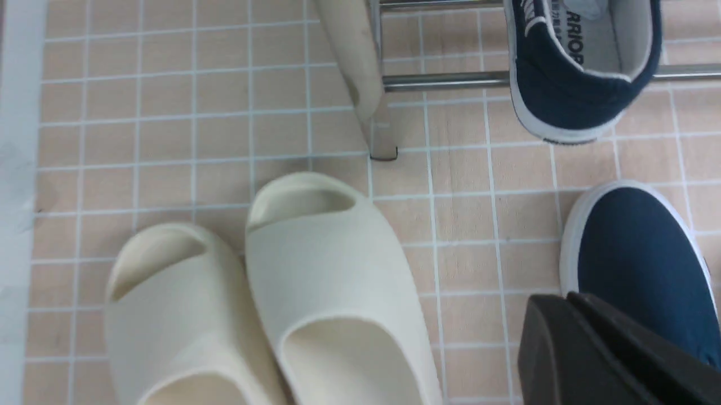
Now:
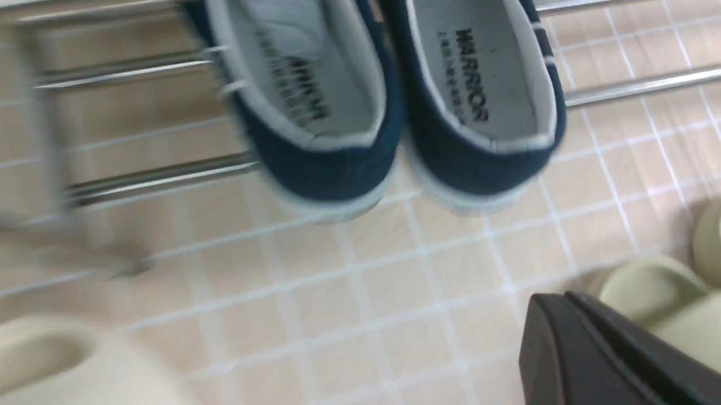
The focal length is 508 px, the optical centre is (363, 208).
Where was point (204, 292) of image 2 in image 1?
[433, 189]
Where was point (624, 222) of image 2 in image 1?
out of view
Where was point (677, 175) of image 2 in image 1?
out of view
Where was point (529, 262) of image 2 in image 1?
out of view
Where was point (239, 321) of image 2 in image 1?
[456, 216]
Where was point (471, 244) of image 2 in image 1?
[669, 192]
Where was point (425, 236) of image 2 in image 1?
[627, 178]
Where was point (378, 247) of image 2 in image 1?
[582, 179]
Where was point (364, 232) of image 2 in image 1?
[572, 165]
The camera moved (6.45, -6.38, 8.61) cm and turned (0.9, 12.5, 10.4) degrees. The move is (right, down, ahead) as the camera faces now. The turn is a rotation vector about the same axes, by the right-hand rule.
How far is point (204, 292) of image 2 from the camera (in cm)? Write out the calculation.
Match in image 1: (433, 189)
Lens distortion: small
Corrected for the turn = (433, 189) rotated by (-0.9, -12.5, -10.4) degrees = (318, 195)
Disparity in x = 318 − 204 = 114 px
Pixels from centre = 318 − 363 = -45 px
Depth = (focal length × move right − pixels from centre × move ahead) ÷ disparity = (508 × 6.45 − (-45) × 8.61) ÷ 114 = (3276.6 − (-387.45)) ÷ 114 = 3664.05 ÷ 114 = 32.1 cm
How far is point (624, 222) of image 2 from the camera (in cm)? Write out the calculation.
Match in image 1: out of view, so can't triangulate
Depth ≈ 35.3 cm
